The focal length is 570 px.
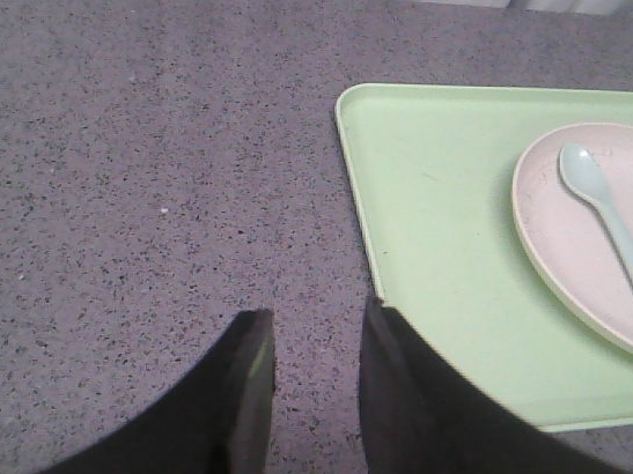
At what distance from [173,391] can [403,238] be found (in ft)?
0.944

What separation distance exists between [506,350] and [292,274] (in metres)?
0.129

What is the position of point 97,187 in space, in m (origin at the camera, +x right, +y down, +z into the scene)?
(-0.134, -0.030, 0.348)

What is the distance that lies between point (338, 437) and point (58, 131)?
0.853 ft

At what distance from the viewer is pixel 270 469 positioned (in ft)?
0.883

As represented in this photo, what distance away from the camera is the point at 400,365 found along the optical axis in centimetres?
9.2

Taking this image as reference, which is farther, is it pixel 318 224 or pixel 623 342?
pixel 318 224

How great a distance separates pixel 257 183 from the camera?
37.1 cm

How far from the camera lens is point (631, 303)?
351 millimetres

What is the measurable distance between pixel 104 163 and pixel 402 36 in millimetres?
285

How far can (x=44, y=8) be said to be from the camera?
1.450 ft

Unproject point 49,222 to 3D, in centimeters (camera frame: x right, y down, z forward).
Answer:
(-15.4, -0.8, 32.8)

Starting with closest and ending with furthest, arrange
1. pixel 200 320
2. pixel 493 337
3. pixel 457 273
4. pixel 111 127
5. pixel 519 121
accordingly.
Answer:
1. pixel 200 320
2. pixel 493 337
3. pixel 457 273
4. pixel 111 127
5. pixel 519 121

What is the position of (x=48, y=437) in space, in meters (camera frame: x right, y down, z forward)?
(-0.121, 0.090, 0.262)

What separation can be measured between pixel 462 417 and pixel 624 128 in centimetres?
41.4

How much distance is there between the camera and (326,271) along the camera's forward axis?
1.113ft

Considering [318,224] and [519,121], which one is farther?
[519,121]

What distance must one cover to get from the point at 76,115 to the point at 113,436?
35.5 cm

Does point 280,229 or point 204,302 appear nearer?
point 204,302

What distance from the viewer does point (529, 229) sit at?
373 millimetres

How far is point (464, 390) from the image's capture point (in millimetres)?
84

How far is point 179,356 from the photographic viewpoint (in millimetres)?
294

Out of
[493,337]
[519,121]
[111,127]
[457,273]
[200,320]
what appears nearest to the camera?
[200,320]
